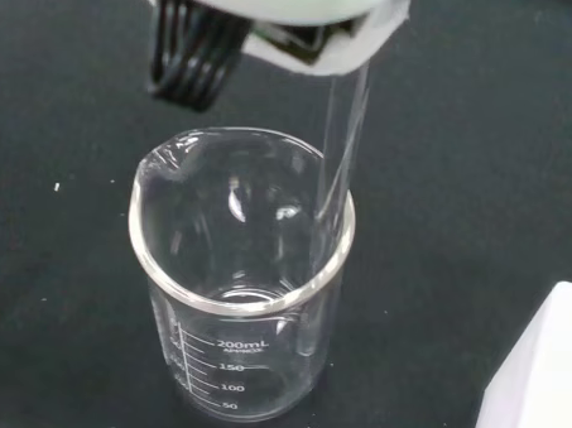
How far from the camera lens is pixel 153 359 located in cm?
30.7

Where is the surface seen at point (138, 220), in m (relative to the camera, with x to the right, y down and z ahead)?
(-0.043, 0.002, 0.227)

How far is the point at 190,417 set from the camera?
0.29 m

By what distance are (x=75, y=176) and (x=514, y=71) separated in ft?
0.75

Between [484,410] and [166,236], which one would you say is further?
[484,410]

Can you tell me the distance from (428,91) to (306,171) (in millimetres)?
168

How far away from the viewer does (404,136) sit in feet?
1.24

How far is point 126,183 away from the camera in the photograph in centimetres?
35.6

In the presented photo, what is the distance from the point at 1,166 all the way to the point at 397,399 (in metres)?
0.21

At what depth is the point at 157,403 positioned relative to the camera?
297mm

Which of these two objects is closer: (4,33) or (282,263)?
(282,263)

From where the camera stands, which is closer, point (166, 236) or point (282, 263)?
point (166, 236)

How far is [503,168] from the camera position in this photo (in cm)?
36.9

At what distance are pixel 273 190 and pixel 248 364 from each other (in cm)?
6.0

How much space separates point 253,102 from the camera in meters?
0.39

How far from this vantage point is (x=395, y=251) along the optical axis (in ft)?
1.11

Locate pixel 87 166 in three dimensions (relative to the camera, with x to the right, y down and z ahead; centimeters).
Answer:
(-9.1, -2.2, 36.1)

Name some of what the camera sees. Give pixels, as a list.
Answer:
- thin clear glass rod [339,160]
